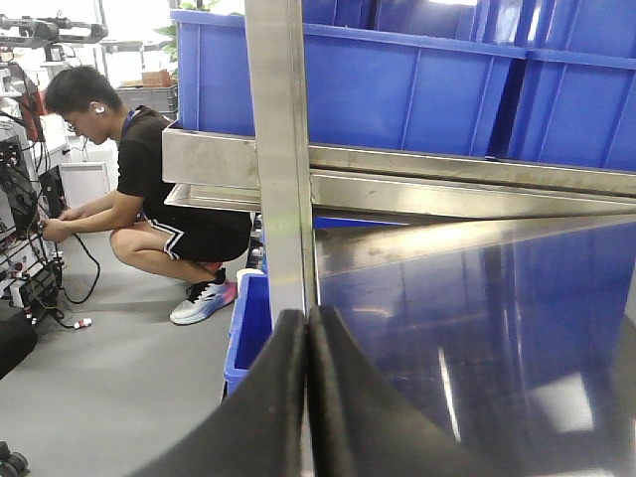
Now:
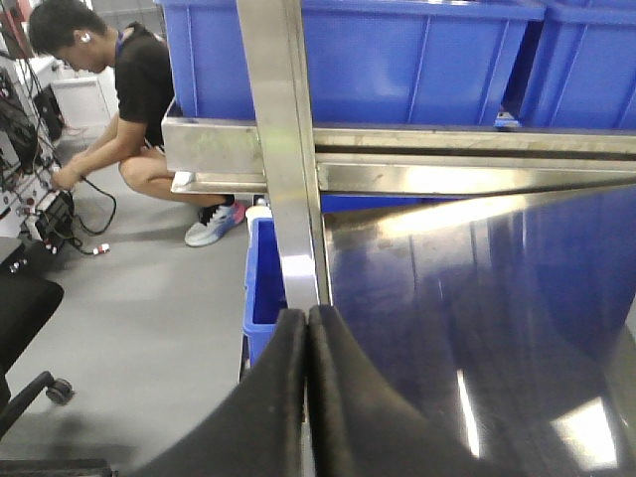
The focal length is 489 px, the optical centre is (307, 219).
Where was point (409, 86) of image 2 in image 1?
[401, 119]
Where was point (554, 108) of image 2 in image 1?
[539, 147]
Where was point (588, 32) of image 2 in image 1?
[568, 72]
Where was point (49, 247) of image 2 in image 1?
[29, 317]
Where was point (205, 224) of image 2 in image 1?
[192, 301]
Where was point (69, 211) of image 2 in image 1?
[56, 282]
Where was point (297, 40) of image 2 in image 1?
[298, 51]
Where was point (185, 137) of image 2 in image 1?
[184, 146]
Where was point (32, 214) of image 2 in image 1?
[18, 278]
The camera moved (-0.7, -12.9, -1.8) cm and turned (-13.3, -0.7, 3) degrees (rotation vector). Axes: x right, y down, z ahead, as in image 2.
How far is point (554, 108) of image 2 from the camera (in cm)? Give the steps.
Match in image 1: (539, 147)
Lens distortion: small
Corrected for the turn = (539, 147) rotated by (13.3, 0.7, -3) degrees = (555, 10)
Parallax in y = 10 − 108 = -98 px
Pixels from centre = 10 − 219 = -209 px
Depth = (focal length × move down − pixels from centre × move ahead) ÷ parallax = (489 × (-12.9) − (-209) × (-1.8)) ÷ (-98) = (-6308.1 − 376.2) ÷ (-98) = -6684.3 ÷ (-98) = 68.2 cm
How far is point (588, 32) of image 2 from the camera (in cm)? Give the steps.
Match in image 1: (568, 72)
Lens distortion: small
Corrected for the turn = (568, 72) rotated by (13.3, 0.7, -3) degrees = (593, -81)
Parallax in y = -81 − 32 = -113 px
Pixels from centre = -81 − 219 = -300 px
Depth = (focal length × move down − pixels from centre × move ahead) ÷ parallax = (489 × (-12.9) − (-300) × (-1.8)) ÷ (-113) = (-6308.1 − 540) ÷ (-113) = -6848.1 ÷ (-113) = 60.6 cm
